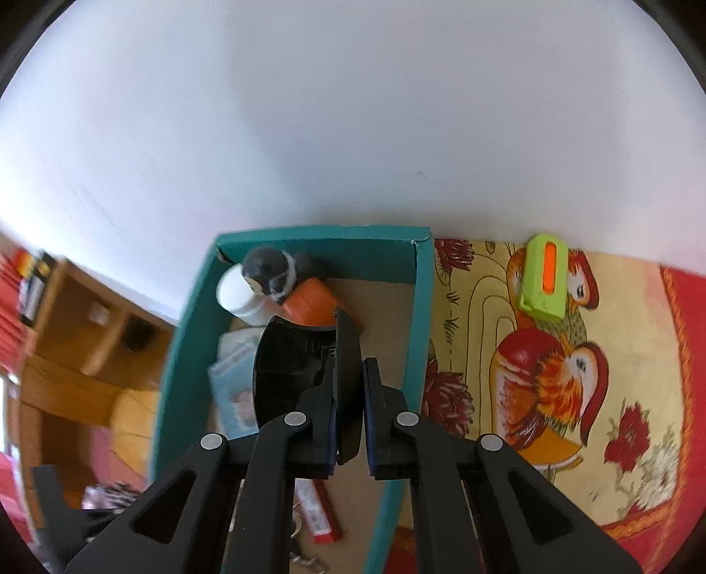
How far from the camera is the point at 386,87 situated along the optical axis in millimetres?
117

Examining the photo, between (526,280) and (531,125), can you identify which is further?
(526,280)

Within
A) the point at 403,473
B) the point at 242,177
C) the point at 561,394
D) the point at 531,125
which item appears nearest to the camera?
the point at 403,473

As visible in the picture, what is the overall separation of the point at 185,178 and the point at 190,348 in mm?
156

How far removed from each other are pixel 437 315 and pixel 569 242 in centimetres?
14.3

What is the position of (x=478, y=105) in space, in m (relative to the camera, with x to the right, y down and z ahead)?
(0.073, -0.109, 0.112)

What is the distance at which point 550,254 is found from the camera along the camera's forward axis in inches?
6.61

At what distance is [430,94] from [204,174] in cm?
19.4

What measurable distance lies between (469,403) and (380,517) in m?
0.10

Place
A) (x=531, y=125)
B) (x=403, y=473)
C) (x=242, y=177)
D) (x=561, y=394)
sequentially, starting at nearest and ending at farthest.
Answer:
1. (x=403, y=473)
2. (x=531, y=125)
3. (x=561, y=394)
4. (x=242, y=177)

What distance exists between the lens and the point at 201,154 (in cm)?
17.7

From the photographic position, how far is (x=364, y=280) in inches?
8.53

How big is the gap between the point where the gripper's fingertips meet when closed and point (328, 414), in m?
0.05

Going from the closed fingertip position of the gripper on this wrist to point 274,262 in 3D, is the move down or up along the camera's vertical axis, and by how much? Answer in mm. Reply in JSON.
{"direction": "up", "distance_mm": 57}

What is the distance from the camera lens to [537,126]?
4.24 inches

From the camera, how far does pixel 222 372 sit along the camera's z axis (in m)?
0.19

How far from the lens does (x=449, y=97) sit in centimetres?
11.3

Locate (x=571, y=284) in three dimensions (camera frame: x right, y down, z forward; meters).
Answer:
(0.183, -0.011, 0.168)

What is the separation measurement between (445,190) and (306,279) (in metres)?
0.12

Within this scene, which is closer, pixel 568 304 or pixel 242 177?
pixel 568 304

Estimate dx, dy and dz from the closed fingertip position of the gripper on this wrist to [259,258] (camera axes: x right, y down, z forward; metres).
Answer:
(-0.055, -0.059, 0.024)

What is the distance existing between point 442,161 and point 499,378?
0.497 ft

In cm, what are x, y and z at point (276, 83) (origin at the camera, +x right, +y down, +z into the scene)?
(-4.4, -13.0, 12.1)

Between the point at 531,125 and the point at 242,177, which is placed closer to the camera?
the point at 531,125

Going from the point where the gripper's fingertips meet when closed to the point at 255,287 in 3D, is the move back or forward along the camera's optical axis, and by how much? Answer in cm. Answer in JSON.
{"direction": "forward", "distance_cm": 2.9}

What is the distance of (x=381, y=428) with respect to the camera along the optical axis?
2.95 inches

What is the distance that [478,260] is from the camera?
7.93 inches
